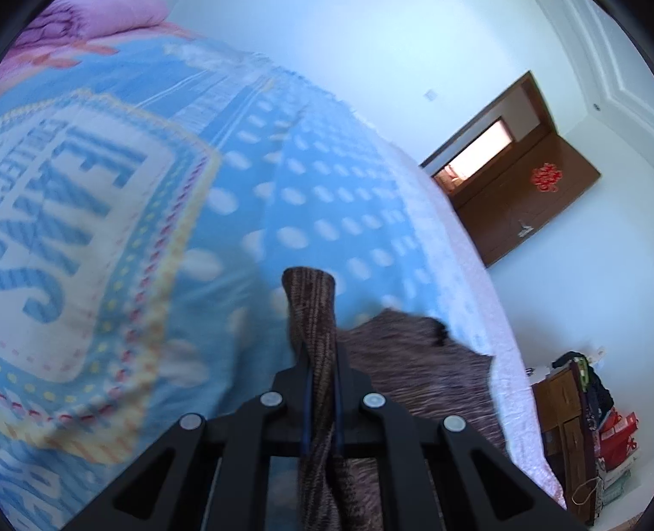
the surface at (375, 378) z distance from camera ... 20.2 cm
the surface at (178, 119) z distance from camera ... 23.6 cm
the surface at (490, 154) z distance from camera ... 349.8 cm
the surface at (405, 241) z distance from camera ... 42.6 cm
the surface at (257, 387) z distance from camera ... 14.8 cm
